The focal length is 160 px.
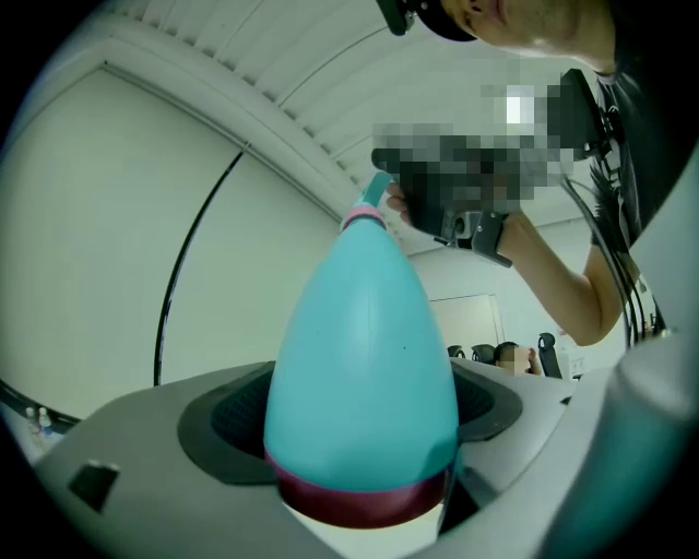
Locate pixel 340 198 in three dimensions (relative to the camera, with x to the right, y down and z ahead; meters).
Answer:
(-0.162, -0.953, 1.816)

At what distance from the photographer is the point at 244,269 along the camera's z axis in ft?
3.43

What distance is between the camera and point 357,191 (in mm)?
2050

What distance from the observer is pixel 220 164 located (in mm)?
932

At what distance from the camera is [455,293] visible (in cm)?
238.9

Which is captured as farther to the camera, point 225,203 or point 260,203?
point 260,203

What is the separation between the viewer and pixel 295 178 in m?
1.56

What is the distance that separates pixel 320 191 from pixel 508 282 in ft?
9.48

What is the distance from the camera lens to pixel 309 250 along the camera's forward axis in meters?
1.60

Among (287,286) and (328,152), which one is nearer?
(287,286)

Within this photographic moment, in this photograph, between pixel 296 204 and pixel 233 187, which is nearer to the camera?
pixel 233 187

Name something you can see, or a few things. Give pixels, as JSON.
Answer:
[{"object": "pink ring", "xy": [364, 211]}]

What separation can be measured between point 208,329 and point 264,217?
0.95m

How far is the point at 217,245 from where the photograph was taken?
91.2 cm

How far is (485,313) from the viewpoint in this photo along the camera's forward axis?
6.032ft

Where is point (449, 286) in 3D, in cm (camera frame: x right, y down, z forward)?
(156.6, 12.2, 249.3)

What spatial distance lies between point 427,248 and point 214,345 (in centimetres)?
320.2

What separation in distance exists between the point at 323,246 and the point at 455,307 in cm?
196.0
